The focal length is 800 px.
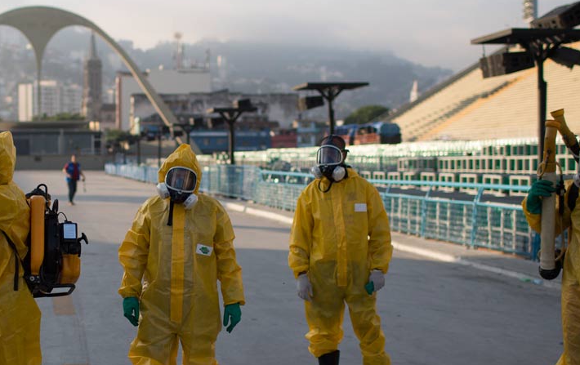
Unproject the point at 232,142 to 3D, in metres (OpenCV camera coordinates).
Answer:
(-2.26, -1.55, 31.42)

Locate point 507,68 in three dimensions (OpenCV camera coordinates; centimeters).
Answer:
(315, -165, 1250)

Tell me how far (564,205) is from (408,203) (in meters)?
12.7

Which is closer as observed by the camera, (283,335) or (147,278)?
(147,278)

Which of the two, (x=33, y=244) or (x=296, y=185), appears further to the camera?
(x=296, y=185)

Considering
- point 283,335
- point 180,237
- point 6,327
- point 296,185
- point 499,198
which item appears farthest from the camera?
point 296,185

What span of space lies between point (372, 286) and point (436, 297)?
16.9ft

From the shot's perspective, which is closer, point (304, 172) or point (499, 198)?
point (499, 198)

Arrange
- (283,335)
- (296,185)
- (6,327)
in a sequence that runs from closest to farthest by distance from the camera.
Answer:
(6,327)
(283,335)
(296,185)

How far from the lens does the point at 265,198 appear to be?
2709 cm

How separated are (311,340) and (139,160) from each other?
2226 inches

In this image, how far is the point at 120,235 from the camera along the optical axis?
56.8 feet

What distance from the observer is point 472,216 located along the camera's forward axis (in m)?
15.5

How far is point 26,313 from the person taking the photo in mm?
4231

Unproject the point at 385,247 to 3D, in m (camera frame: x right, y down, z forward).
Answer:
(0.68, 0.48, 5.96)

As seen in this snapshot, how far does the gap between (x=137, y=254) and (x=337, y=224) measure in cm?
167

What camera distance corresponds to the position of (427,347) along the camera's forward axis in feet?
25.9

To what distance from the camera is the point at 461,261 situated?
13919 millimetres

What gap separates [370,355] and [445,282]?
652 cm

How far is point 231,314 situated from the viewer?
497cm

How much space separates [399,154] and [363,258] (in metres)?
23.3

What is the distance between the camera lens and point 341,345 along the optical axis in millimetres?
7774

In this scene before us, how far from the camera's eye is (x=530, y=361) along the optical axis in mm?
7435
